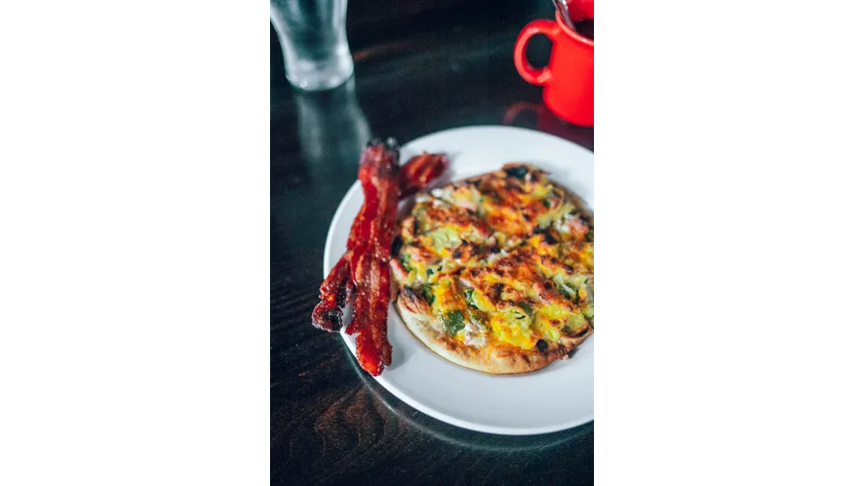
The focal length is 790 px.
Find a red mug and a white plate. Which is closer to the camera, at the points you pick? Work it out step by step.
Red mug: pixel (561, 70), depth ≈ 69.9 cm
White plate: pixel (454, 380), depth ≈ 58.0 cm
Compare the depths: 58.0 < 69.9
Closer to the camera: white plate
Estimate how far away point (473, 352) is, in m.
0.591
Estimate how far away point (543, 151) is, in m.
0.704
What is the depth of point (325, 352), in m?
0.625
